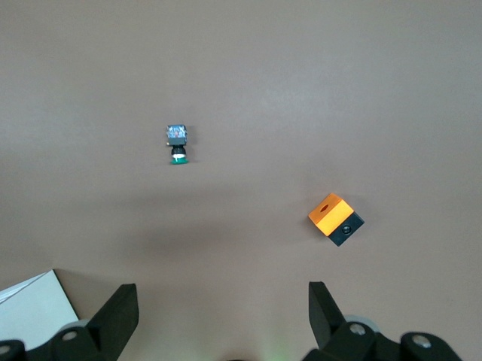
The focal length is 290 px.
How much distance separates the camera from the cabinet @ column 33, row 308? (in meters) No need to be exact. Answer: It's about 0.56 meters away.
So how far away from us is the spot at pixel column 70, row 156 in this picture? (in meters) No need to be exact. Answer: Approximately 0.62 meters.
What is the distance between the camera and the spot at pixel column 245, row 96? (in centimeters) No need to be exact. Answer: Somewhere near 60 centimeters.
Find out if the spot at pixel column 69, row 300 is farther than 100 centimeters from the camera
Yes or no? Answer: No.
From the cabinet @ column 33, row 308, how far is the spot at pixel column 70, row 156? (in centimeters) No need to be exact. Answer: Around 31 centimeters.
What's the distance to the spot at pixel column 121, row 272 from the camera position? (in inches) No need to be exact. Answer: 26 inches or so.
